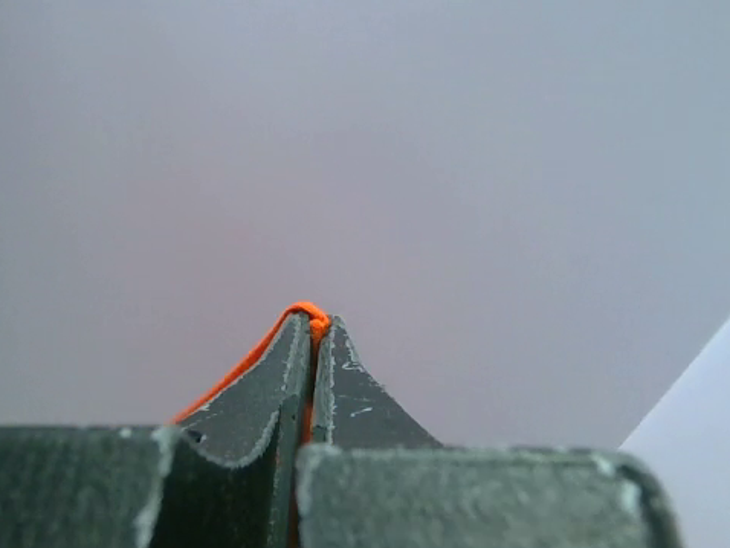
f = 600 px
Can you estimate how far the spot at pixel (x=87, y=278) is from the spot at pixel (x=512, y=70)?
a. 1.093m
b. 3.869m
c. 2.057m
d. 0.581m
d

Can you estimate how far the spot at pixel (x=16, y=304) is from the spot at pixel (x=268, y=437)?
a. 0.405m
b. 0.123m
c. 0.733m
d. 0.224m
c

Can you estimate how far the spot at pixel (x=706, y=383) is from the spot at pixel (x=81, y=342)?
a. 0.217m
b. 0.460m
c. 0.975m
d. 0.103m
c

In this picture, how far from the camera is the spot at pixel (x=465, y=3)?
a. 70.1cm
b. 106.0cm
a

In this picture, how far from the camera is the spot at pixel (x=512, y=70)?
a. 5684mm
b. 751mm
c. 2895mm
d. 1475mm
b

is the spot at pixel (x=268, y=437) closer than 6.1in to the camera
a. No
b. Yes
b

